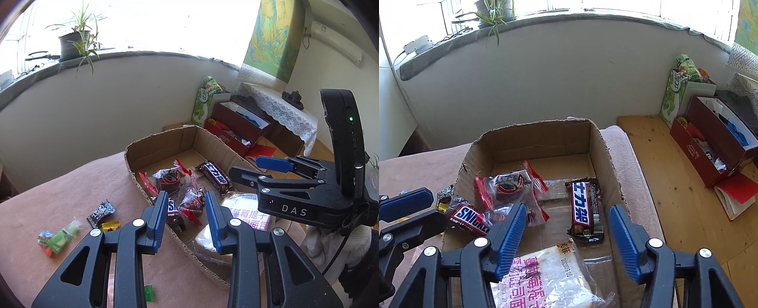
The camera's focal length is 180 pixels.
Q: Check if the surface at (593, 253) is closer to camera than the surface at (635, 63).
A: Yes
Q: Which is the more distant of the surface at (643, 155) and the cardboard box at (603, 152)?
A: surface at (643, 155)
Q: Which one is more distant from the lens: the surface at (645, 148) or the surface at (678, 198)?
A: surface at (645, 148)
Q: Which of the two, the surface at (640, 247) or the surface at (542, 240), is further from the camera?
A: surface at (542, 240)
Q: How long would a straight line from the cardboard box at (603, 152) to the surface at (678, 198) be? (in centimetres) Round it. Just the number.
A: 43
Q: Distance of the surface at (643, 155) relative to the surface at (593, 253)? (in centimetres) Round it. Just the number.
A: 51
